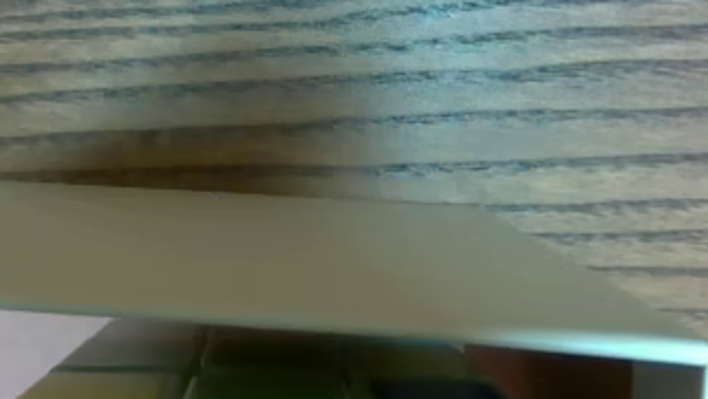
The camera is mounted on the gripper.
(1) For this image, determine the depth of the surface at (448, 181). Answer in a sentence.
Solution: In this image, the depth of the surface at (448, 181) is roughly 0.159 m.
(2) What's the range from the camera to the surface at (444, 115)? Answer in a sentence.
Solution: The distance between the lens and the surface at (444, 115) is 0.156 m.
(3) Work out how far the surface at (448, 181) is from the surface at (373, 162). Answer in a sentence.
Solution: Measured point to point, the surface at (448, 181) and the surface at (373, 162) are 0.017 m apart.
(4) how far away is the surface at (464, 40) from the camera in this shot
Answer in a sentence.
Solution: The surface at (464, 40) has a depth from the camera of 0.154 m.
